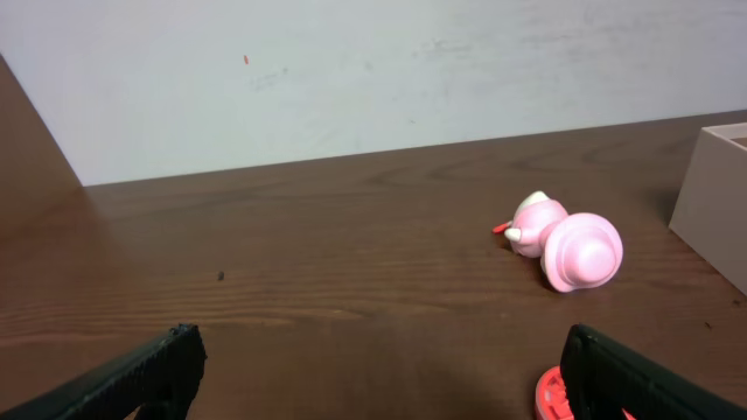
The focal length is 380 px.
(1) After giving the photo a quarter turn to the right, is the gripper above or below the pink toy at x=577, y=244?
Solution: above
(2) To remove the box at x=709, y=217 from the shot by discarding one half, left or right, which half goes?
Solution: right
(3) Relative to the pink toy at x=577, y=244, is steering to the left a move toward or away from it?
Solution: away from
